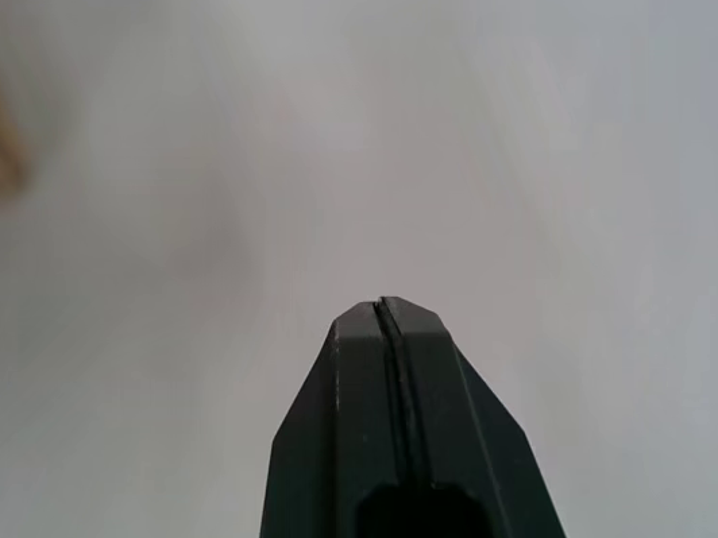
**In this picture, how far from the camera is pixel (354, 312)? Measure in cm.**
8.4cm

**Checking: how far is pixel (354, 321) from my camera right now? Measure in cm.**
7.9cm

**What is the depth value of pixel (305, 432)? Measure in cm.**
6.5cm

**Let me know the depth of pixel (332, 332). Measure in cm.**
7.8cm

